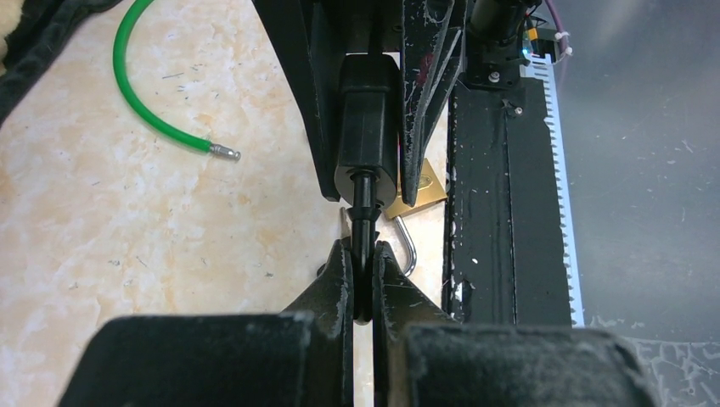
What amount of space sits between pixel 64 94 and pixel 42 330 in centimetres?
26.1

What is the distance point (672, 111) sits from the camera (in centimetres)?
45.5

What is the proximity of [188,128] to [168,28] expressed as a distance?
0.160m

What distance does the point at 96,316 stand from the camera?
0.322 m

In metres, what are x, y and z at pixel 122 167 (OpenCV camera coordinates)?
(-0.255, -0.038, 0.380)

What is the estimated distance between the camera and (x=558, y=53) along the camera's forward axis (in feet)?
1.584

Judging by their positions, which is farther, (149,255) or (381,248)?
(149,255)

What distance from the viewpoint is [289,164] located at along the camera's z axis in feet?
1.296

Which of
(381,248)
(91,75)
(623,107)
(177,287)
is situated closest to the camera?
(381,248)

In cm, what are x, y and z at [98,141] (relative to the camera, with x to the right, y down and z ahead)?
(-28.7, -6.7, 39.1)

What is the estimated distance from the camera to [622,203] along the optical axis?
39.7 cm

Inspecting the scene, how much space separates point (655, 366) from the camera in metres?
0.330

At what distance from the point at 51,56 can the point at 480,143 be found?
51.0 cm

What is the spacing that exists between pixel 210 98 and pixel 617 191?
0.472 m

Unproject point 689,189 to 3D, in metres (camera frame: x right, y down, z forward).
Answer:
(0.366, -0.016, 0.410)

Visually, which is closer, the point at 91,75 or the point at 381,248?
the point at 381,248

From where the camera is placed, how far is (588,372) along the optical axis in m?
0.033

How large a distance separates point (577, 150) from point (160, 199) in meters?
0.461

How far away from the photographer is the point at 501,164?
410mm

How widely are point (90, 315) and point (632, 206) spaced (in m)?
0.550

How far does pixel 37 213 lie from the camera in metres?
0.355

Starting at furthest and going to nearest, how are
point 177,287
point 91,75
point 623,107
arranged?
point 623,107 > point 91,75 > point 177,287

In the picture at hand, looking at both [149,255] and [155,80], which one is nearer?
[149,255]
